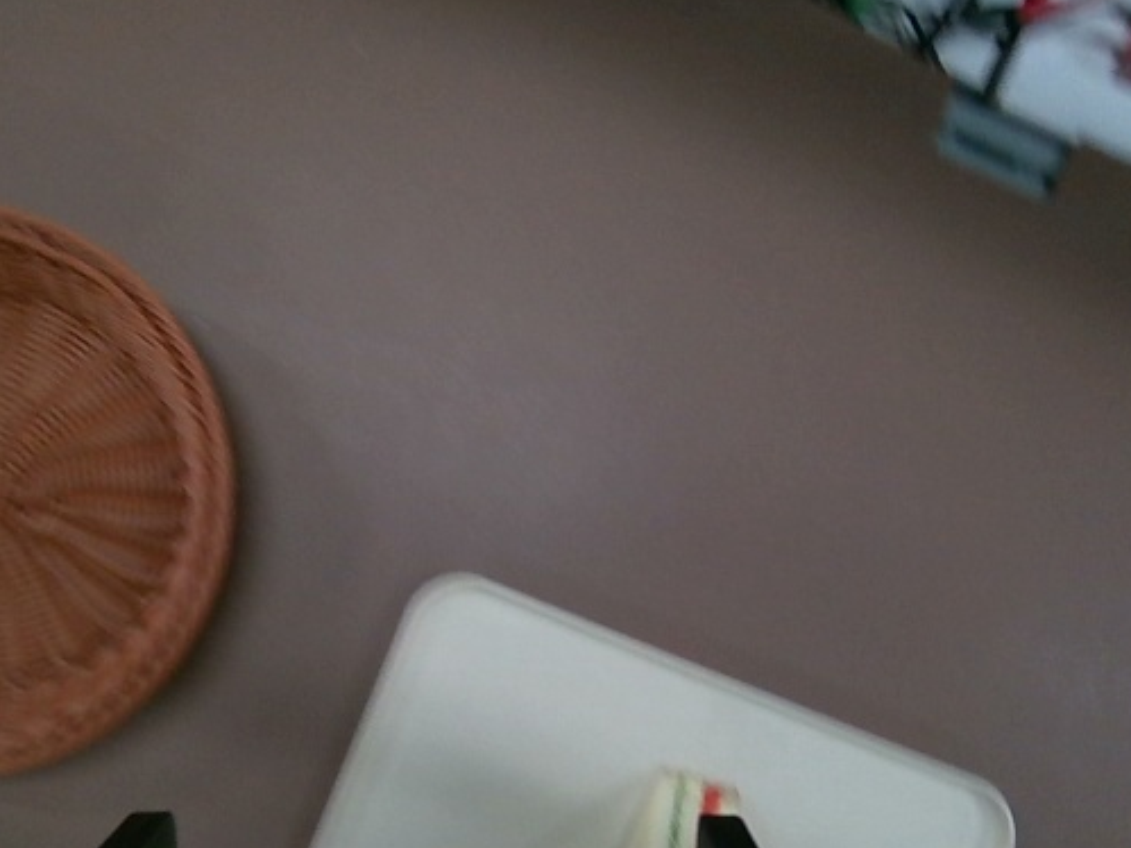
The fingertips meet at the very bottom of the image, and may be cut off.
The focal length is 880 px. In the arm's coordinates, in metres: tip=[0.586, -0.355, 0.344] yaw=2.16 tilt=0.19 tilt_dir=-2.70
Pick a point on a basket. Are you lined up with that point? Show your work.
Basket: pixel (7, 493)
Where the gripper would land: (469, 650)
Offset right in the image ~ -0.254 m
Offset up in the image ~ 0.092 m
Image right, in the arm's axes = (cos(yaw), sin(yaw)) = (cos(2.16), sin(2.16)) = (-0.556, 0.831)
Image up, in the arm's axes = (-sin(yaw), cos(yaw)) = (-0.831, -0.556)
Move = offset right * image right + offset up * image up = -0.254 * (-0.556, 0.831) + 0.092 * (-0.831, -0.556) = (0.065, -0.262) m
Target = tip + move = (0.586, -0.355) + (0.065, -0.262) = (0.651, -0.617) m
Length of the move = sqrt(0.065**2 + (-0.262)**2) = 0.270 m
Lined up (within 0.02 m)? 0.270 >= 0.02, so no
